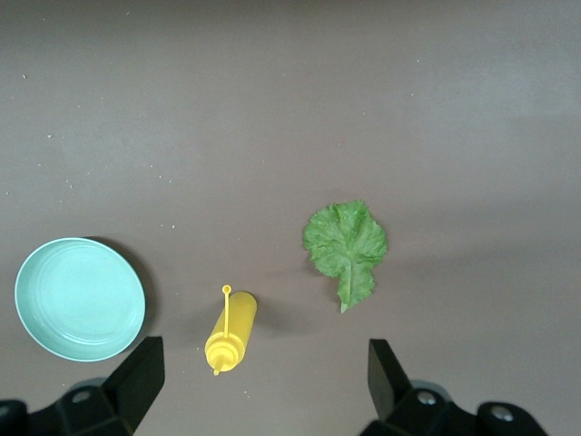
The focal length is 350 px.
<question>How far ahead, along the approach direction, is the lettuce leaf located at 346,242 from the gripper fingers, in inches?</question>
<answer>13.9 in.</answer>
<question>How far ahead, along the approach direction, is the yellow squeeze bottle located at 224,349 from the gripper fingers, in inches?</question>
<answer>8.9 in.</answer>
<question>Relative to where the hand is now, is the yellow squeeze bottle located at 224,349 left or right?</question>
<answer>Left.</answer>
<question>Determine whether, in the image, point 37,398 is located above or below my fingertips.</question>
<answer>Below.</answer>
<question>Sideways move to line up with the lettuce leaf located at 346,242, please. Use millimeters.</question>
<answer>Right 93 mm.</answer>
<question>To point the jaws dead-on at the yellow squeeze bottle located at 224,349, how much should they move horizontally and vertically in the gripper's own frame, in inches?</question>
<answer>Left 2.6 in and down 4.6 in.</answer>
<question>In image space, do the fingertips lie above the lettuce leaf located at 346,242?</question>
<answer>No.</answer>
